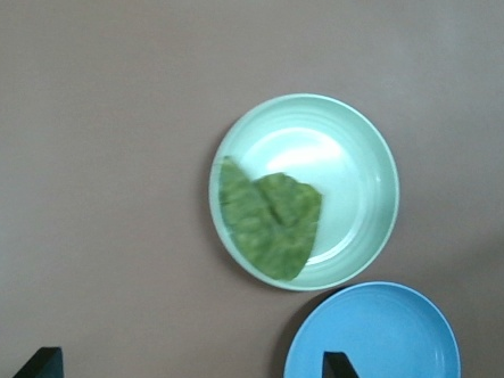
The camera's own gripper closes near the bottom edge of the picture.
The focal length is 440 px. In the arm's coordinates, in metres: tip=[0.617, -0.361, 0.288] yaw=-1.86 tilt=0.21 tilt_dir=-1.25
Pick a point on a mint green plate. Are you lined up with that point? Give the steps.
Mint green plate: at (310, 137)
Going straight down, the gripper lands at: (162, 276)
Error right in the picture: about 0.163 m
Error up in the picture: about 0.146 m
Picture right, in the arm's axes = (cos(yaw), sin(yaw)) = (cos(-1.86), sin(-1.86)) = (-0.285, -0.958)
Picture up, in the arm's axes = (-sin(yaw), cos(yaw)) = (0.958, -0.285)
Move = error right * picture right + error up * picture up = 0.163 * (-0.285, -0.958) + 0.146 * (0.958, -0.285) = (0.093, -0.198) m
Target = tip + move = (0.617, -0.361) + (0.093, -0.198) = (0.710, -0.559) m
Distance to move = sqrt(0.093^2 + (-0.198)^2) = 0.219 m
Lined up (within 0.02 m)? 0.219 >= 0.02, so no
